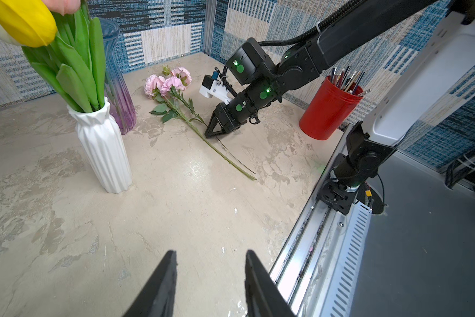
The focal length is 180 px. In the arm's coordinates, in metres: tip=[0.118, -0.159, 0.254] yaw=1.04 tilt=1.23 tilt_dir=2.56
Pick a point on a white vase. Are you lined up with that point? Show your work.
White vase: pixel (97, 129)
Spot straight below the gripper: (190, 311)
Gap right in the picture ≈ -0.155 m
Gap up in the picture ≈ 0.178 m
Picture right, in the arm's axes = (cos(yaw), sin(yaw)) = (cos(1.04), sin(1.04)) = (0.506, 0.862)
Picture up, in the arm's axes = (-sin(yaw), cos(yaw)) = (-0.862, 0.506)
Move = gap right × picture right + gap up × picture up = -0.155 × (0.506, 0.862) + 0.178 × (-0.862, 0.506) = (-0.232, -0.044) m
Goal = tip + move = (0.118, -0.159) + (-0.232, -0.044) = (-0.114, -0.203) m
Length of the move = √((-0.232)² + (-0.044)²) = 0.236 m
Lined up (within 0.02 m)? 0.236 ≥ 0.02, so no
